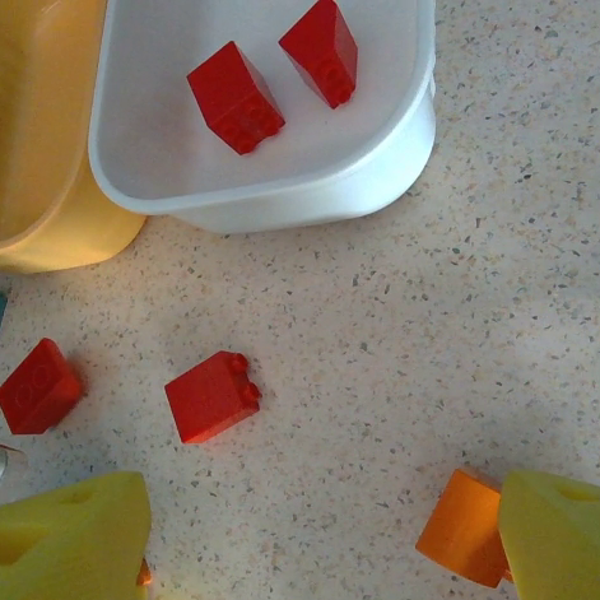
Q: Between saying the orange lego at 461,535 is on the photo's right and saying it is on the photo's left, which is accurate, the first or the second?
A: the first
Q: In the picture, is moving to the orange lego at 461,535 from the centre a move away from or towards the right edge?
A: towards
